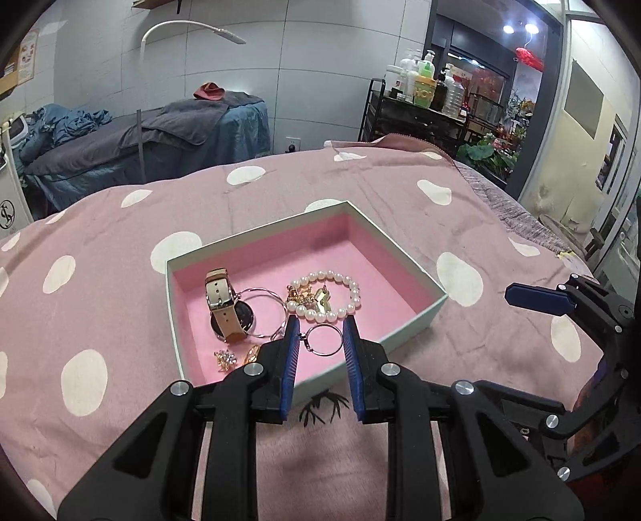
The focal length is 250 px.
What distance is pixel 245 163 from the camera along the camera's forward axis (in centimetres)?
42.7

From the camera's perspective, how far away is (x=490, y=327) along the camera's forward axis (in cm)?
19.9

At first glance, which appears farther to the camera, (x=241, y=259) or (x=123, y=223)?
(x=123, y=223)

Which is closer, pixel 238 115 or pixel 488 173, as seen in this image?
pixel 238 115

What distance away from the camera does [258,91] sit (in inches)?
43.37

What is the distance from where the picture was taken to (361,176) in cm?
39.3

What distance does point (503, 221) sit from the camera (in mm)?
430

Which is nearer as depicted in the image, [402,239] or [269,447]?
[269,447]

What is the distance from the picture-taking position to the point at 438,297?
183 mm

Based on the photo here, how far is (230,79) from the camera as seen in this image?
1.039 m

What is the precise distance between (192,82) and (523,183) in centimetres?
228.6

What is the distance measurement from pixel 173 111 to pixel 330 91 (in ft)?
2.670

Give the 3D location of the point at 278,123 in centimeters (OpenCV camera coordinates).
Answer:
(-23.3, -76.4, 122.9)

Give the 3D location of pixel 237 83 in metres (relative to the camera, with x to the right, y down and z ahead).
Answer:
(-0.458, -0.973, 1.063)

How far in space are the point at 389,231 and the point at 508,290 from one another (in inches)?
7.04

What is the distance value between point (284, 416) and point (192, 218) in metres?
0.306

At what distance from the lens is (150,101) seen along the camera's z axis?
1067mm
